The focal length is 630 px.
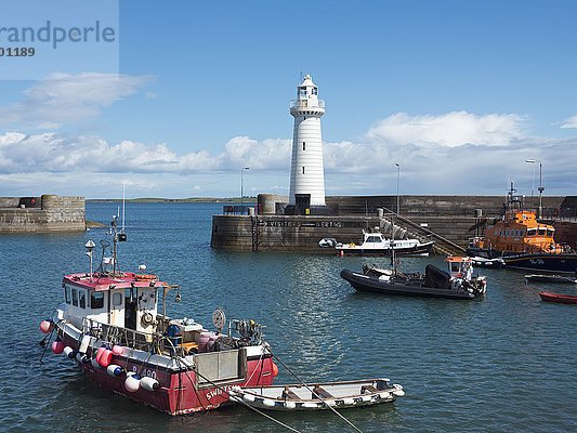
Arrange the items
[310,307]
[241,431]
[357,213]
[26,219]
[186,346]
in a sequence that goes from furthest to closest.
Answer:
[26,219] > [357,213] > [310,307] > [186,346] > [241,431]

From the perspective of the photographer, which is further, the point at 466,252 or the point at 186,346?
the point at 466,252

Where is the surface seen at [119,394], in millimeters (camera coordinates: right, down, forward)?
(-4556, 4805, 17005)

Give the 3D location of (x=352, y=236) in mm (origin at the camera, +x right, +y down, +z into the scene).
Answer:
(5553, 1744, 55076)

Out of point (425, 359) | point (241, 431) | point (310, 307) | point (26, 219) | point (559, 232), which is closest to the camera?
point (241, 431)

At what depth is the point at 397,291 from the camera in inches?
1279

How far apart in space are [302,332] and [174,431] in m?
10.7

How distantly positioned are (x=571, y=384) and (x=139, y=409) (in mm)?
12313

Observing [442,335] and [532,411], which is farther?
[442,335]

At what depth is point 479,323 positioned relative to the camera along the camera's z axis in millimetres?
26824

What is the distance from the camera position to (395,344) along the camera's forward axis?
23.0 meters

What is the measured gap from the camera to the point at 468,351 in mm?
22192

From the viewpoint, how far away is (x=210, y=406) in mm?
15570

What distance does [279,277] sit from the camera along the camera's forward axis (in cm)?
4059

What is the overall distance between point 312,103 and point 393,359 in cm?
4011

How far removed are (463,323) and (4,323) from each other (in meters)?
19.2

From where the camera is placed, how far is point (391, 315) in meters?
28.3

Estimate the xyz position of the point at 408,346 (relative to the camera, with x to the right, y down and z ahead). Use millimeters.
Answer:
(4301, 4670, 22698)

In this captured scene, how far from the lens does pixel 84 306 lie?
62.6 ft

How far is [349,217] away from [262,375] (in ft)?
132

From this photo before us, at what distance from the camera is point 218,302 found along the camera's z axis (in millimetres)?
31317

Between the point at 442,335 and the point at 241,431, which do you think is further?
the point at 442,335

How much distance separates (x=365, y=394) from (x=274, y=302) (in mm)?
15681
